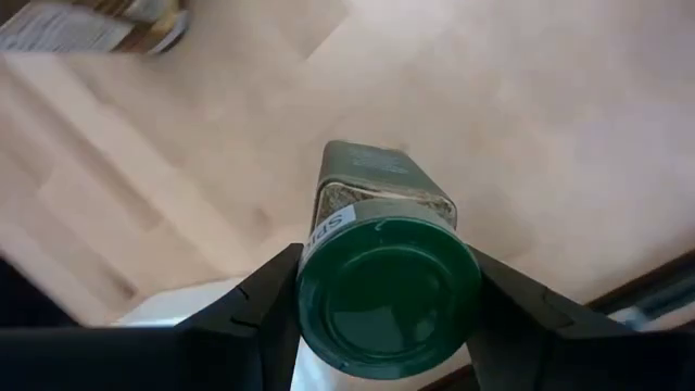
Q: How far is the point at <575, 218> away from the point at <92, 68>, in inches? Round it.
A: 15 in
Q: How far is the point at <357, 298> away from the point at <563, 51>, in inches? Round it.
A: 9 in
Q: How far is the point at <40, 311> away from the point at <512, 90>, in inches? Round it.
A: 20 in
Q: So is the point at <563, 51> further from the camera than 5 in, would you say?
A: yes
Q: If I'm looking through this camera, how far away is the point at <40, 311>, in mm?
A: 381 mm
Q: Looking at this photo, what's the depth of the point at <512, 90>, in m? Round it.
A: 0.23 m
